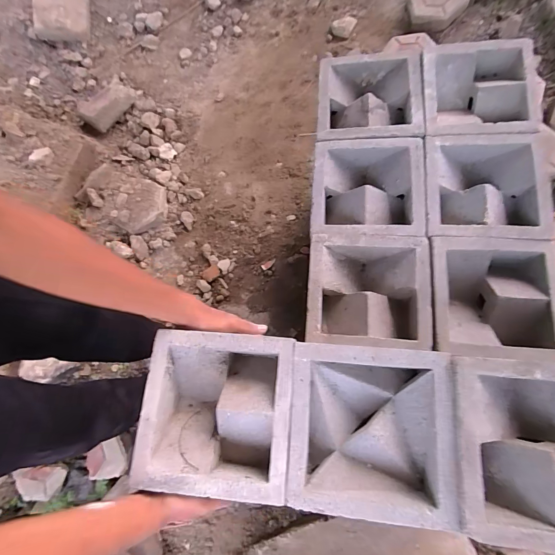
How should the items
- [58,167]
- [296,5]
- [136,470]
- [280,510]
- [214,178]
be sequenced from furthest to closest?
[296,5] → [214,178] → [58,167] → [280,510] → [136,470]

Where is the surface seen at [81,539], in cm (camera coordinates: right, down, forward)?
(-20.5, 27.3, 33.9)

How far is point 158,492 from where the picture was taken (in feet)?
1.345

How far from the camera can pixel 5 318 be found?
1.666ft

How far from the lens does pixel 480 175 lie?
0.632 m

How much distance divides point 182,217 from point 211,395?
843mm

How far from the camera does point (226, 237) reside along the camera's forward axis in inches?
46.11

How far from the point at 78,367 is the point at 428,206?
1.063 metres

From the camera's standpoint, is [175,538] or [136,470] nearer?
[136,470]

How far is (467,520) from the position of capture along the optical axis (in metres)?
0.357

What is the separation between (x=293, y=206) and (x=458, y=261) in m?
0.695

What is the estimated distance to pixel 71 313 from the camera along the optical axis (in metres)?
0.649

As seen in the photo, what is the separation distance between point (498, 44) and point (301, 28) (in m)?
1.008

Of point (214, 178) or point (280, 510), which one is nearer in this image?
point (280, 510)

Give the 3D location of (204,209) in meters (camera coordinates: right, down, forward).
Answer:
(-0.269, -0.251, 1.201)

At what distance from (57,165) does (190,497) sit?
1.054 metres

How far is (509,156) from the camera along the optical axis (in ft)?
1.966

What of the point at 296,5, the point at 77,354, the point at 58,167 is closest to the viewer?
the point at 77,354

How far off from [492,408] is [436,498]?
12.9 centimetres

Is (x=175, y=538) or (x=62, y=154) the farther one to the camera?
(x=62, y=154)

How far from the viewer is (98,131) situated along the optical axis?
4.118 feet

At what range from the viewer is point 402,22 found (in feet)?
4.366

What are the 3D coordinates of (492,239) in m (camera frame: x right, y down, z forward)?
(0.365, -0.065, 0.553)
